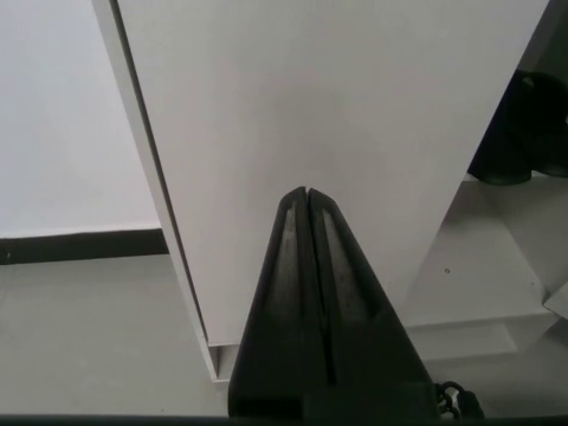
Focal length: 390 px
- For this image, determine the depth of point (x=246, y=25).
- 21 cm
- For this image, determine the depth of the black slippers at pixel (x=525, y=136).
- 45 cm
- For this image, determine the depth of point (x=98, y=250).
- 74 cm
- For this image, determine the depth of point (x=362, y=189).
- 32 cm
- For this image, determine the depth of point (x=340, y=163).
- 30 cm
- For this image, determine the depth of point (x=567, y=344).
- 68 cm
